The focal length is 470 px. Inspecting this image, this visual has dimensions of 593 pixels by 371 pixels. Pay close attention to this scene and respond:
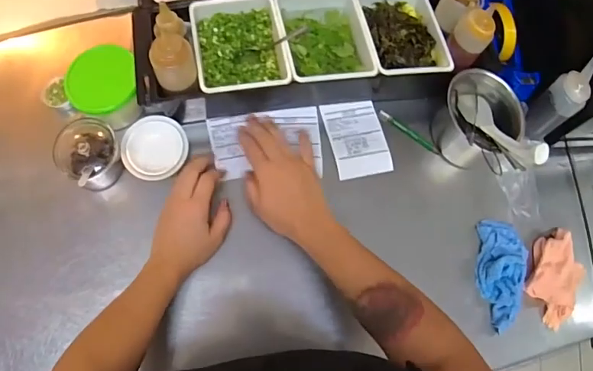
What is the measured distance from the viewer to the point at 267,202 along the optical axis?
0.547 m

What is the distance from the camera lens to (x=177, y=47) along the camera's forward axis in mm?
492

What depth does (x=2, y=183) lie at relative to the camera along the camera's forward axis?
0.579 m

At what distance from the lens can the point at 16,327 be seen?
519 mm

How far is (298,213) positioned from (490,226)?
0.933 feet

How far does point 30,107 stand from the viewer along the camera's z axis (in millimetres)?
615

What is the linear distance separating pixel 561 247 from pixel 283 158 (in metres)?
0.423

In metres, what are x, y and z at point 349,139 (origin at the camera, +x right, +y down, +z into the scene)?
(0.073, -0.062, 0.642)

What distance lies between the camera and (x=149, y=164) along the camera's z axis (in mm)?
580

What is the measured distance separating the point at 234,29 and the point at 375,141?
243 millimetres

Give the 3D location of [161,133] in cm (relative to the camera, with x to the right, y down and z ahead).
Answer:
(-17.1, -6.8, 58.7)

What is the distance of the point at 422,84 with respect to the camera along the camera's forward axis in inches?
26.78

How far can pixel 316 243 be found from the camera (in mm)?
516

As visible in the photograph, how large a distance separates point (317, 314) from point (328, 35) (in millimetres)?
373

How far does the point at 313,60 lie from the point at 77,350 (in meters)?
0.452

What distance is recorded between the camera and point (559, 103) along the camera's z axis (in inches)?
22.23

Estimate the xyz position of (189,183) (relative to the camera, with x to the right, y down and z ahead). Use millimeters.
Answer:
(-127, -2, 553)
